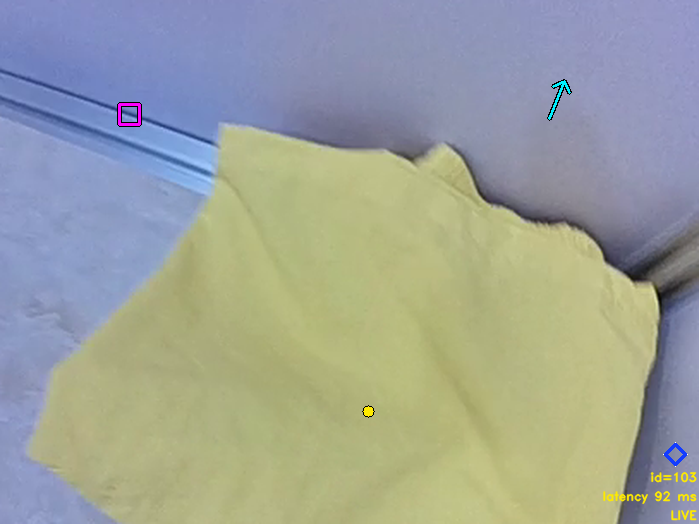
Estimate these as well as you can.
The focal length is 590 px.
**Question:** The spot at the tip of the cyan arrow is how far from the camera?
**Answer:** 260 mm.

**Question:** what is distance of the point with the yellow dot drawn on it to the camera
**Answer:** 284 mm.

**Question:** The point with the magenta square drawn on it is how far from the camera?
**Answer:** 419 mm.

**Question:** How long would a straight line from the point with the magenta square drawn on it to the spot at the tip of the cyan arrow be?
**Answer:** 314 mm.

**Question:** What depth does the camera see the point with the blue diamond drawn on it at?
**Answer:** 273 mm.

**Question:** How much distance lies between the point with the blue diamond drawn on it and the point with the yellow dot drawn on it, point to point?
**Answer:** 171 mm.

